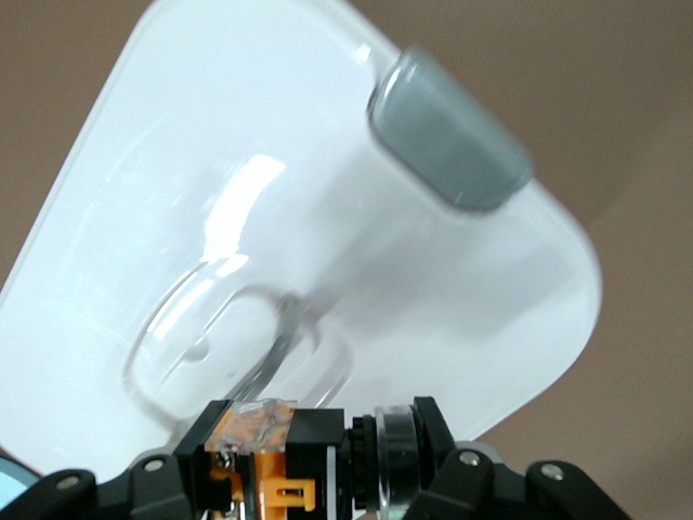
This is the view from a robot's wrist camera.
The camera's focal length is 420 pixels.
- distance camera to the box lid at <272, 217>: 17.9 centimeters
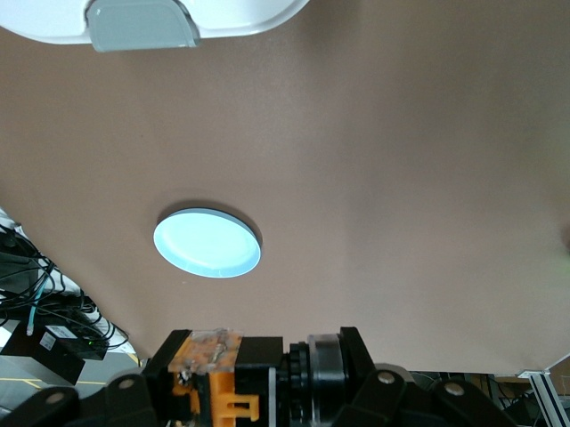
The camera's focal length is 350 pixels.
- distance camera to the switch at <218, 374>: 11.4 centimeters
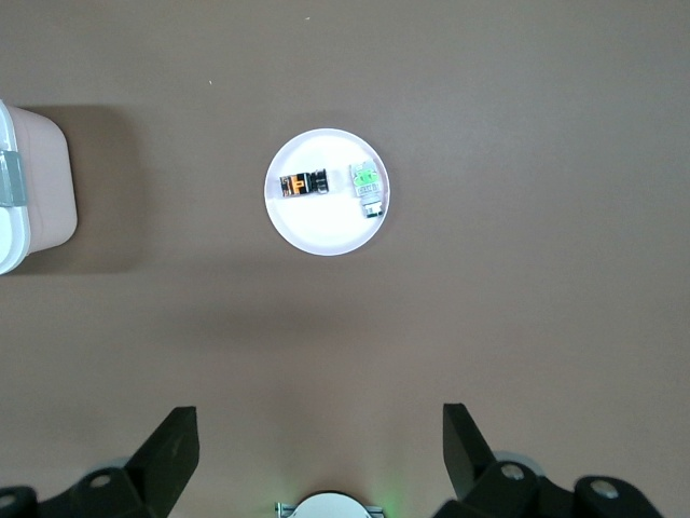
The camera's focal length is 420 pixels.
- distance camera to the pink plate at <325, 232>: 63.3 centimeters
